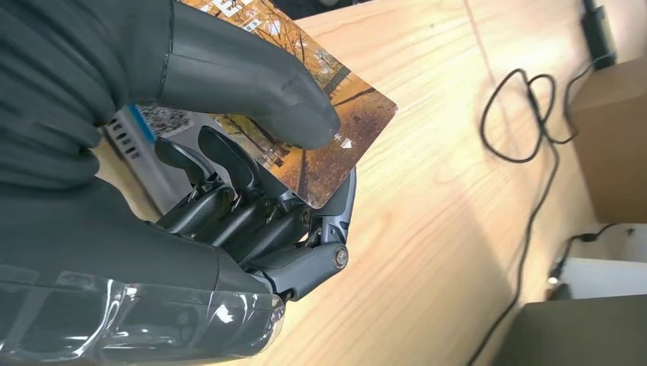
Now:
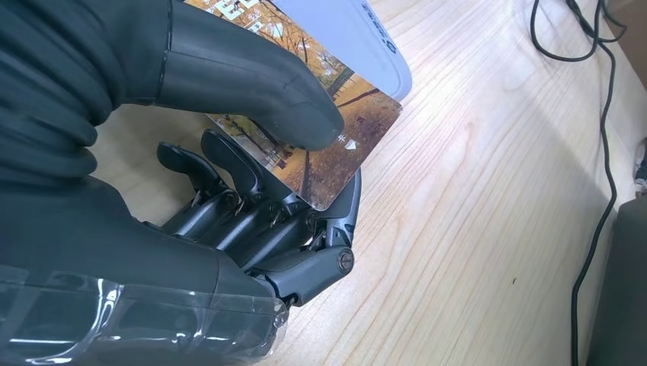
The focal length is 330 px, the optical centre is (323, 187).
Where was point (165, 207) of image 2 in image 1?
hidden
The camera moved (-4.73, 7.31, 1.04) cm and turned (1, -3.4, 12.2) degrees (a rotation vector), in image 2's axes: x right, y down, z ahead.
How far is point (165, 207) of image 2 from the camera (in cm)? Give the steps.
Same point in image 1: hidden, so can't triangulate
Depth by eye ≈ 16.6 cm
